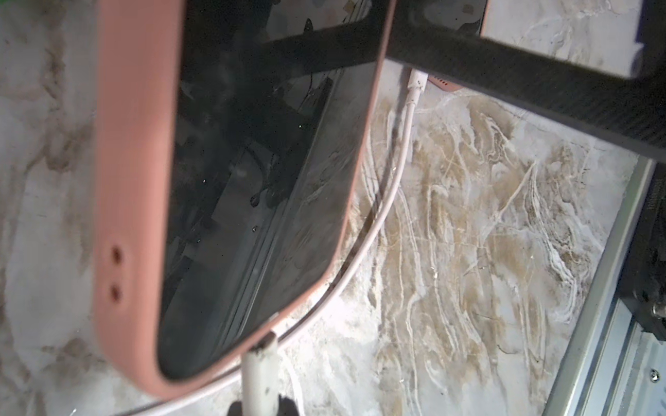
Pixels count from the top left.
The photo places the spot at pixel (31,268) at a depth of 112 mm.
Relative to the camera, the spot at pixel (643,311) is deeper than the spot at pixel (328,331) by 151 mm.
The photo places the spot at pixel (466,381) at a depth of 229 mm.
